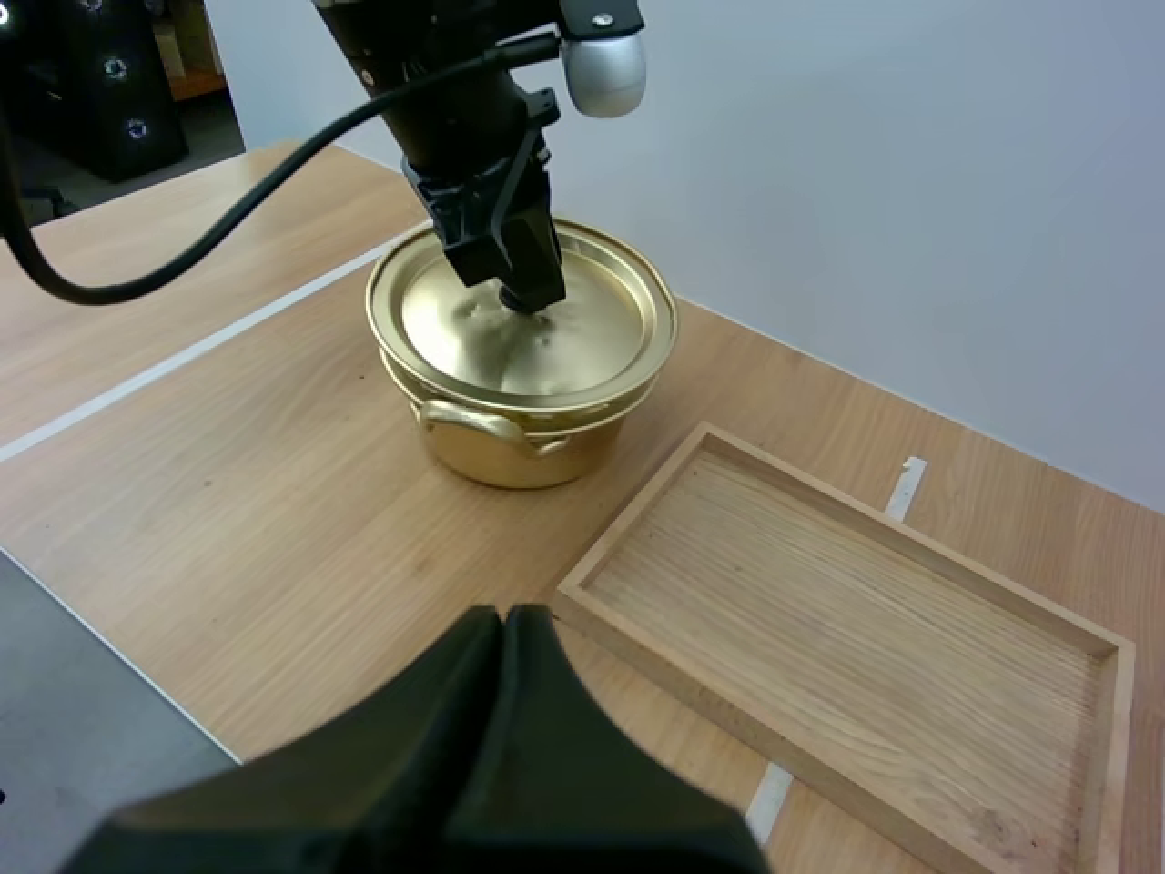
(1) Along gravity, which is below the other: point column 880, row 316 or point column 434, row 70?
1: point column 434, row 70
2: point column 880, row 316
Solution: 2: point column 880, row 316
